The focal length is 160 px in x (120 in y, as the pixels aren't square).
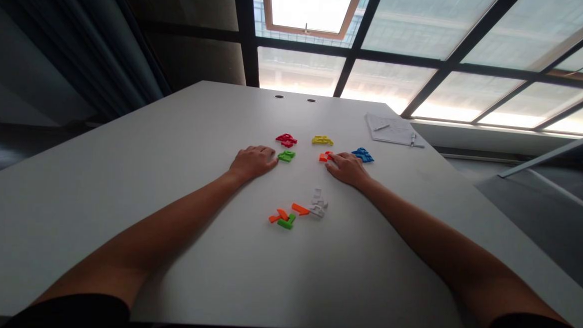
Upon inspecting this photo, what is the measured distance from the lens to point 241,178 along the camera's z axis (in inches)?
14.64

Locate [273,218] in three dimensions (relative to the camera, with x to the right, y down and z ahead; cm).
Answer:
(-3.7, 15.1, 33.3)

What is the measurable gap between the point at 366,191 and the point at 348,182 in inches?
1.98

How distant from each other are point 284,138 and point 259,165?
0.201 m

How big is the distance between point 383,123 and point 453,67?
4.297 ft

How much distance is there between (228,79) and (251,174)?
5.015 feet

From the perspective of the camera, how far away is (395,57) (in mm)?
1203

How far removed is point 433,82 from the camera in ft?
4.570

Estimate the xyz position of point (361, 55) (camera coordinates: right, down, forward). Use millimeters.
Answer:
(559, -1144, 1181)

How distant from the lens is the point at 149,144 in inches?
38.41

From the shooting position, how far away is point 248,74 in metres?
1.384

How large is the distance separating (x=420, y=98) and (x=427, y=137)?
64.1 cm

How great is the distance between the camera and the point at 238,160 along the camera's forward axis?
419 mm

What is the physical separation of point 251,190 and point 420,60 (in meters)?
1.912

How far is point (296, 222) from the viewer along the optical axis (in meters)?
0.343

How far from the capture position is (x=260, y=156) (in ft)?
1.404

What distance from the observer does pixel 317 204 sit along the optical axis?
1.197 ft

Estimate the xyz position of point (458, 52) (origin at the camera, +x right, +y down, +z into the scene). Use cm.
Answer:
(133.5, -118.8, 115.6)
